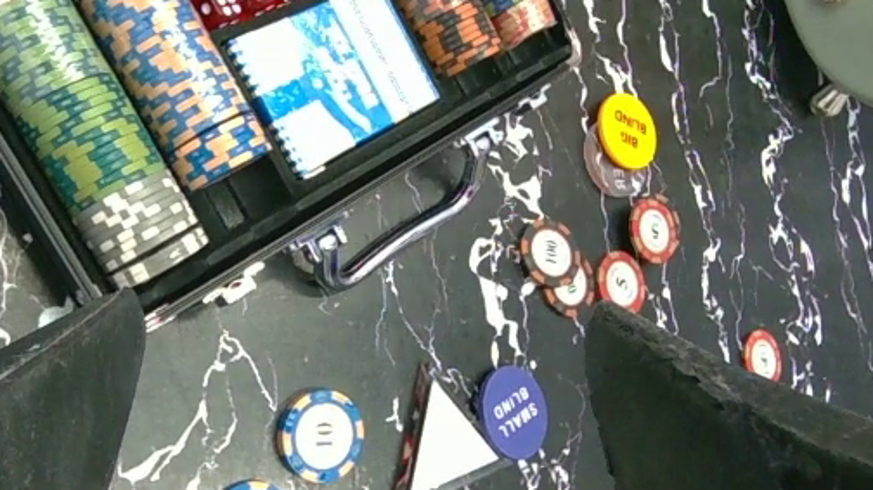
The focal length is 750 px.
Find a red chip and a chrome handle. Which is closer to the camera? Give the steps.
Red chip: pixel (655, 222), depth ≈ 46.4 cm
Chrome handle: pixel (314, 250), depth ≈ 31.5 cm
Compare the depths: 31.5 < 46.4
Closer: chrome handle
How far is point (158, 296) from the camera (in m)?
0.275
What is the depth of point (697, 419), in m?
0.098
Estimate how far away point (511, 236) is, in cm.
41.5
